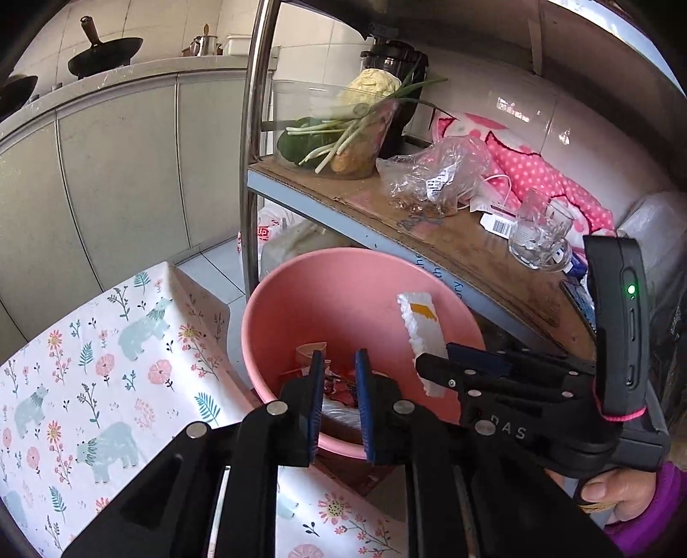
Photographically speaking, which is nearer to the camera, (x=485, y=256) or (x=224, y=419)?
(x=224, y=419)

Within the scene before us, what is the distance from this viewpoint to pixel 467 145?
0.839 feet

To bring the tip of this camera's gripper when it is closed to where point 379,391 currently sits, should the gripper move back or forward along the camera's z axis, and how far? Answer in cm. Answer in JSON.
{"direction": "back", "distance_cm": 3.7}

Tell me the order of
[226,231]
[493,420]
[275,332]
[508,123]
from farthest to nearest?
[226,231], [508,123], [275,332], [493,420]

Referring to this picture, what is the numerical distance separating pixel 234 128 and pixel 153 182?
13.53 inches

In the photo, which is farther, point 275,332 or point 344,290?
point 344,290

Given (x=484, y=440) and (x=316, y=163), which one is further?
(x=316, y=163)

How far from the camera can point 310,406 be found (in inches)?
3.31

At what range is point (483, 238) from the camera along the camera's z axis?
0.325 meters

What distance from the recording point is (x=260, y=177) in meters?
0.413

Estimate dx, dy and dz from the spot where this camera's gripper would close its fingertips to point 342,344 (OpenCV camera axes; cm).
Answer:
(0.3, 4.3, 25.7)

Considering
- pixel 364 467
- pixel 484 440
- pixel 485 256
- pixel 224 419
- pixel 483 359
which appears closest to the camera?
pixel 484 440

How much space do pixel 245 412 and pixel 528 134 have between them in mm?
686

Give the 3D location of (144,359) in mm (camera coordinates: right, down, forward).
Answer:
(-160, 55, 166)

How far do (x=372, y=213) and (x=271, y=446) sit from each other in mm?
307

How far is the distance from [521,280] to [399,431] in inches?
11.42

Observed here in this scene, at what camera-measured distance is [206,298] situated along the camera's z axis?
0.302 m

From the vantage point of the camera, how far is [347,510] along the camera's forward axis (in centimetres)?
11.6

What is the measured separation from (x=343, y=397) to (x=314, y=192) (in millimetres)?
279

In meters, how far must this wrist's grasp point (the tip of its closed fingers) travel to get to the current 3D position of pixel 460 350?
0.110

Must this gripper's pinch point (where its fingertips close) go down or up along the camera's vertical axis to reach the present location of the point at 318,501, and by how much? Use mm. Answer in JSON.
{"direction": "down", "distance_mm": 87}

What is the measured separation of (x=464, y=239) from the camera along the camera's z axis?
30.9 cm

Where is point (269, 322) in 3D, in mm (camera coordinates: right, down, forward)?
(-69, 29, 246)

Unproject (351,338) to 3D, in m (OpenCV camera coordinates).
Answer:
(0.014, 0.068, 0.382)

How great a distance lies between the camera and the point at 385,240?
1.069 feet

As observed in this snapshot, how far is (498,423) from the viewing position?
3.61 inches

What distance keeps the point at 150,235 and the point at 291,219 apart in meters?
0.515
